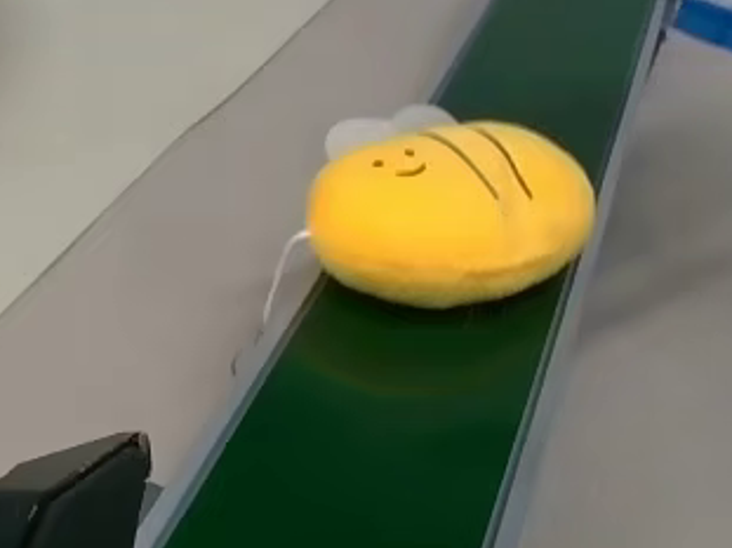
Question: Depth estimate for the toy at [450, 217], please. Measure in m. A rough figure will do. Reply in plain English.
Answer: The distance from the camera to the toy at [450, 217] is 0.29 meters.

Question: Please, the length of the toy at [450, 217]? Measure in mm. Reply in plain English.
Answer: The physical length of the toy at [450, 217] comes to roughly 93 millimeters.

